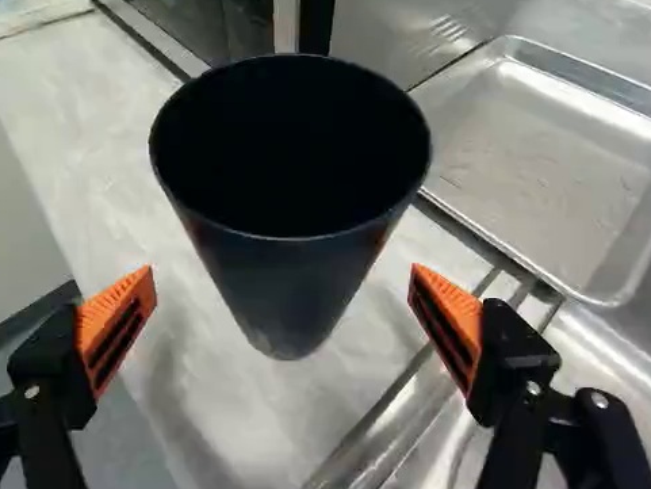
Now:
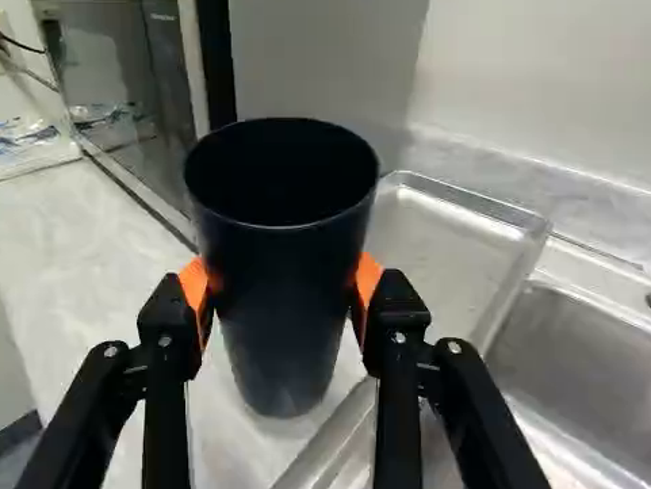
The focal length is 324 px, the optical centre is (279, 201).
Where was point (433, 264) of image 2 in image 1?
[552, 166]
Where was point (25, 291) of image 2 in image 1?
[53, 174]
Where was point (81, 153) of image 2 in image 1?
[92, 3]
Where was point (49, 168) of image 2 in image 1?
[56, 22]
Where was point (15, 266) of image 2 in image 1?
[37, 143]
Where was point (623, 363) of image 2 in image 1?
out of view
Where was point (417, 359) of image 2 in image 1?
on the gripper
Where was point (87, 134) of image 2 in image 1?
out of view
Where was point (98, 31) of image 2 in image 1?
out of view
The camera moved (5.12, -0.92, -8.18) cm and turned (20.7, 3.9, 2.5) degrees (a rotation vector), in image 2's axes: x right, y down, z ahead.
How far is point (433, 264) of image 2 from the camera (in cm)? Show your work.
In image 1: (552, 166)
Lens distortion: small
Without the rotation = (552, 166) rotated by (-20.7, -3.9, -2.5) degrees = (522, 272)
Parallax in x = 522 - 433 = 89 px
Pixels from centre = 522 - 279 = 243 px
Depth = (focal length · move right - pixels from centre · move ahead) / parallax = (324 · 5.12 - 243 · (-8.18)) / 89 = (1658.88 - (-1987.74)) / 89 = 3646.62 / 89 = 41.0 cm
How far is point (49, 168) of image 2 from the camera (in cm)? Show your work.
In image 1: (56, 22)
Lens distortion: small
Without the rotation = (56, 22) rotated by (-20.7, -3.9, -2.5) degrees = (46, 159)
Parallax in y = 159 - 168 = -9 px, too small to triangulate
Estimated depth ≈ 61.8 cm
